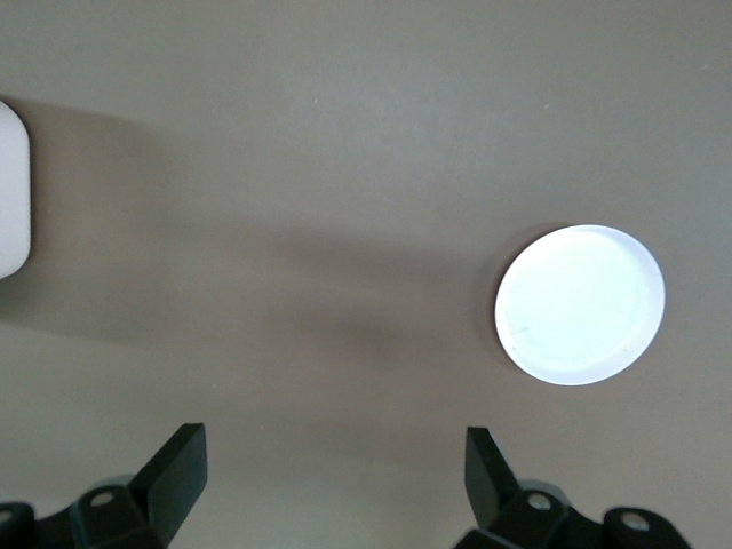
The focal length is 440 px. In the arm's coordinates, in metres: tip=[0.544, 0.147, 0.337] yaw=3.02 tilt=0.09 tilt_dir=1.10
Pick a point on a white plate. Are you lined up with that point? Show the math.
White plate: pixel (580, 304)
Spot straight below the gripper: (365, 269)
Error right in the picture ~ 0.244 m
Error up in the picture ~ -0.044 m
Picture right, in the arm's axes = (cos(yaw), sin(yaw)) = (cos(3.02), sin(3.02)) = (-0.993, 0.121)
Picture up, in the arm's axes = (-sin(yaw), cos(yaw)) = (-0.121, -0.993)
Move = error right * picture right + error up * picture up = 0.244 * (-0.993, 0.121) + (-0.044) * (-0.121, -0.993) = (-0.237, 0.073) m
Target = tip + move = (0.544, 0.147) + (-0.237, 0.073) = (0.307, 0.220) m
Length of the move = sqrt((-0.237)**2 + 0.073**2) = 0.248 m
Lined up (within 0.02 m)? 0.248 >= 0.02, so no
